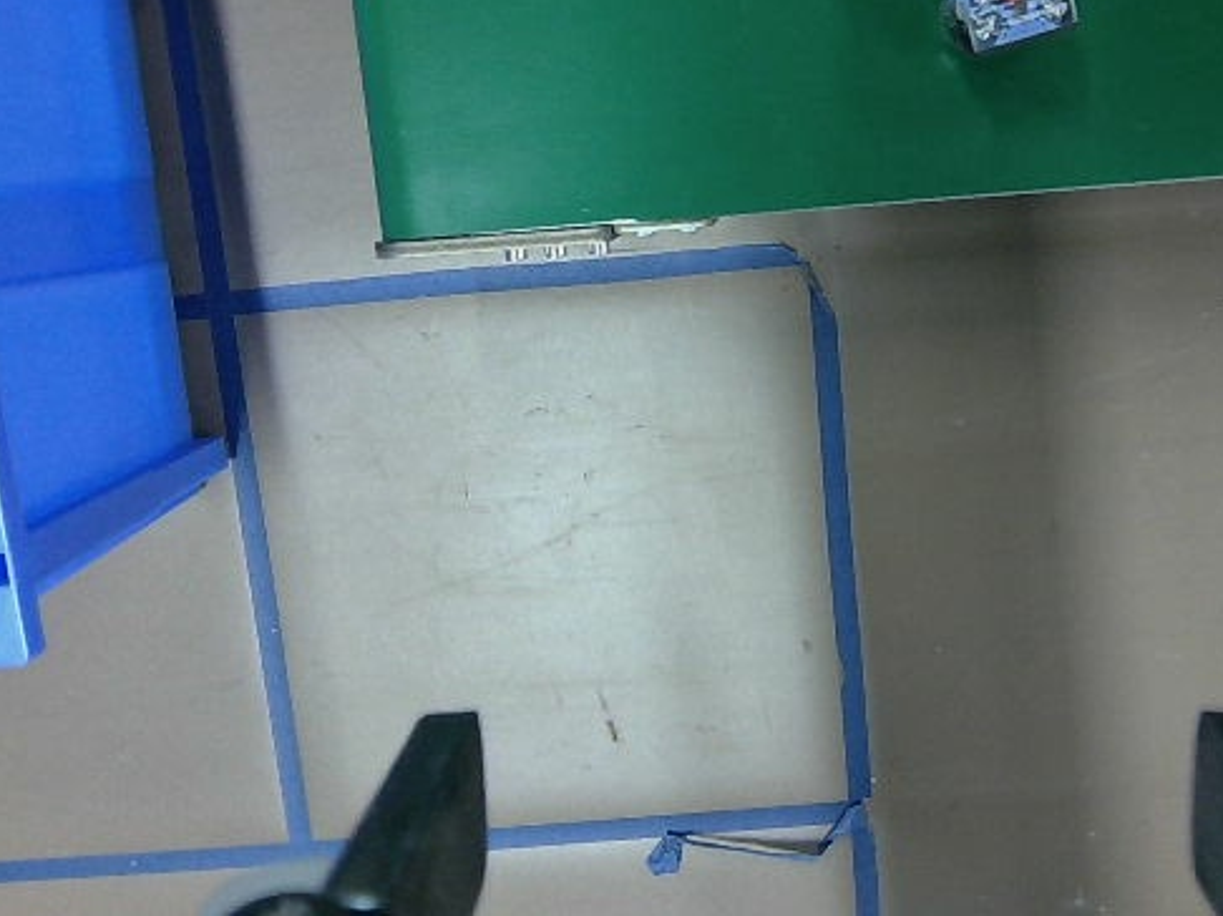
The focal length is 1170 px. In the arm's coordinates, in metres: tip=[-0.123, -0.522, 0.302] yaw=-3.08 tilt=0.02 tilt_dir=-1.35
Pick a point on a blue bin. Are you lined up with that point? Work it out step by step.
Blue bin: pixel (74, 451)
Spot straight below the gripper: (798, 384)
Gap right in the picture ≈ -0.242 m
Gap up in the picture ≈ -0.004 m
Picture right, in the arm's axes = (cos(yaw), sin(yaw)) = (cos(-3.08), sin(-3.08)) = (-0.998, -0.062)
Picture up, in the arm's axes = (-sin(yaw), cos(yaw)) = (0.062, -0.998)
Move = gap right × picture right + gap up × picture up = -0.242 × (-0.998, -0.062) + (-0.004) × (0.062, -0.998) = (0.241, 0.019) m
New position = tip + move = (-0.123, -0.522) + (0.241, 0.019) = (0.118, -0.503) m
Length of the move = √(0.241² + 0.019²) = 0.242 m
Lined up (within 0.02 m)? 0.242 ≥ 0.02, so no
